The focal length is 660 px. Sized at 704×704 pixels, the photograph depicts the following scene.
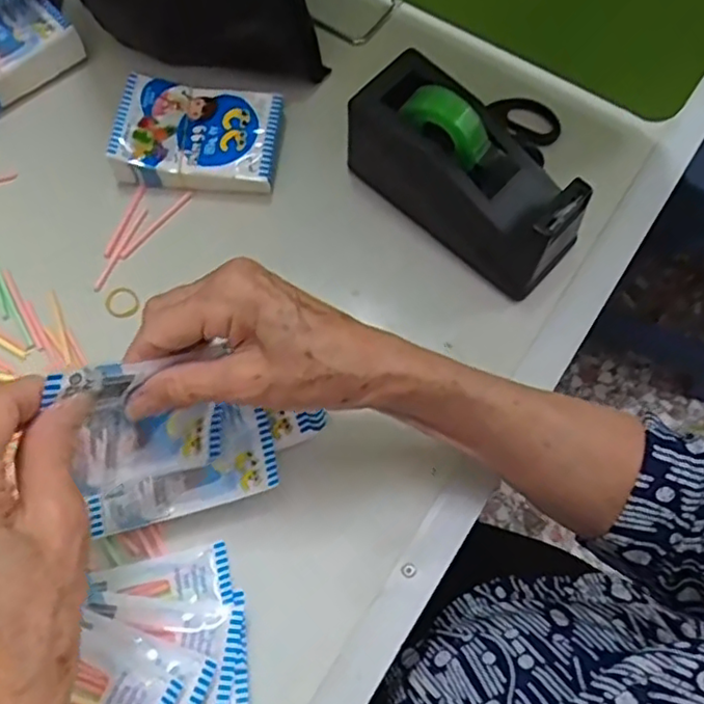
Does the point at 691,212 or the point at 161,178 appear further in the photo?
the point at 691,212

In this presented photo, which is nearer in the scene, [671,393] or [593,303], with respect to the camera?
[593,303]

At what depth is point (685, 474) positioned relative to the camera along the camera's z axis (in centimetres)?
32.9

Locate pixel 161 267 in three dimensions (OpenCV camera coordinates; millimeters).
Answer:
(-124, -55, 429)

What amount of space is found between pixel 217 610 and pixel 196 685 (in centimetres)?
3.8

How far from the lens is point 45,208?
548 mm

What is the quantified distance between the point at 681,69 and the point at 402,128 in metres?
0.219

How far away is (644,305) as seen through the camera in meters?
1.149

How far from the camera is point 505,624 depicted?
1.413ft

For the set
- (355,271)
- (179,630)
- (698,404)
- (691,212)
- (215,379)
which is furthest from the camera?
(698,404)

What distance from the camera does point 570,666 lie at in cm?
38.0

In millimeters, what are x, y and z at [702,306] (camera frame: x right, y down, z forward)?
(583, -75, 1094)

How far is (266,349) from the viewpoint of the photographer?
0.284 meters

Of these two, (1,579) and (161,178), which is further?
(161,178)

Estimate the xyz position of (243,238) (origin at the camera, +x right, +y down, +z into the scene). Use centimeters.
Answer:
(-7.2, -7.5, 43.4)

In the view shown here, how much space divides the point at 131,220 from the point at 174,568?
228mm

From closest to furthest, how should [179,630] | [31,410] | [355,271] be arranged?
[31,410] < [179,630] < [355,271]

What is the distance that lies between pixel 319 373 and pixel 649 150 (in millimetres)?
308

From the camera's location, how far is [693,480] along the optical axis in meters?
0.327

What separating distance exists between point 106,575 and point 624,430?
28.4 cm

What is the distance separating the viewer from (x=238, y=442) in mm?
370

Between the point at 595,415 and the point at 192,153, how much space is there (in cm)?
29.9

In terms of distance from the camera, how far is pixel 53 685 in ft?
0.715
